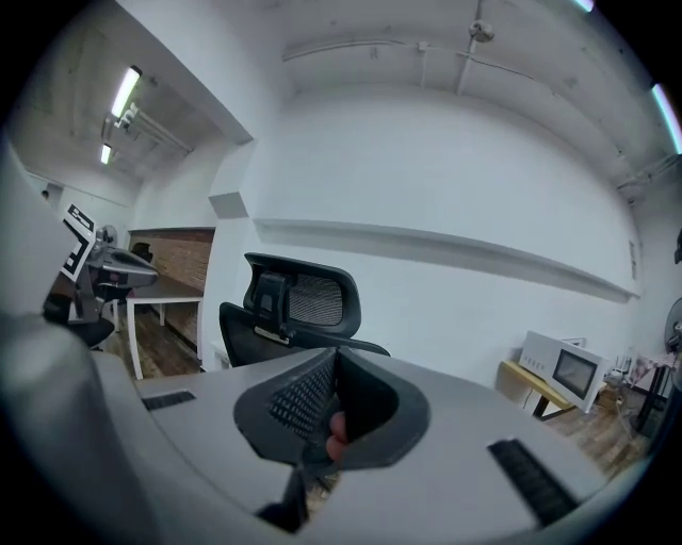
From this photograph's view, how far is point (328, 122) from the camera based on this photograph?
1100 mm

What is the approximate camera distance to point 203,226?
134.5cm

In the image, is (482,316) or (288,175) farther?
(288,175)

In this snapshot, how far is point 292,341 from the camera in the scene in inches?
12.34

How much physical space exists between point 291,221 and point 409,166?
90.8cm

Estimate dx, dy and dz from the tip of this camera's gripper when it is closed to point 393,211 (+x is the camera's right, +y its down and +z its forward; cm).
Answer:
(32.2, -41.7, 81.5)

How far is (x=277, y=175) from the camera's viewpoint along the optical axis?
113.2 cm

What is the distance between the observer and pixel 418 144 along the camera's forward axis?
0.926m

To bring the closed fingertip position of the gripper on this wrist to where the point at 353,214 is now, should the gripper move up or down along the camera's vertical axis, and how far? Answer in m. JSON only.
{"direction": "up", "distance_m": 0.407}

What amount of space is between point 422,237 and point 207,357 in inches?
78.69

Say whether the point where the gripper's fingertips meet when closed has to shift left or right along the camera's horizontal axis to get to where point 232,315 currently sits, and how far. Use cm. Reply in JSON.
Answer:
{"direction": "left", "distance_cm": 29.6}

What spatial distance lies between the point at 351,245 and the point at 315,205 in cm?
36.1

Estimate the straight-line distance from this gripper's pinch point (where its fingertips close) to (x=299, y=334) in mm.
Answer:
238

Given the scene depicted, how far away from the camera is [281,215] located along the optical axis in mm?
1079

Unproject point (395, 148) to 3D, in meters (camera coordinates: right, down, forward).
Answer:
(0.385, -0.877, 0.956)

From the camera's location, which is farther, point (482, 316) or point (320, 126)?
point (320, 126)

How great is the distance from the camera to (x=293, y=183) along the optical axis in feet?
3.574

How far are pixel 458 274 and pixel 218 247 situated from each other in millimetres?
1841

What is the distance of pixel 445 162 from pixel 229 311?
1.435 m

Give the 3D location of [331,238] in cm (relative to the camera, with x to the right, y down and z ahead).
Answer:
(-7.3, -23.1, 114.4)

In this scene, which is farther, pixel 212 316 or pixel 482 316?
pixel 212 316

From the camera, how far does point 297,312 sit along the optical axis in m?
0.349

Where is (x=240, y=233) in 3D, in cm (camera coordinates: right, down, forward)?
(-78.9, -29.0, 111.1)

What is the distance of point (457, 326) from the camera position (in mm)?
915

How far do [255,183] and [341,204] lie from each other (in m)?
0.728
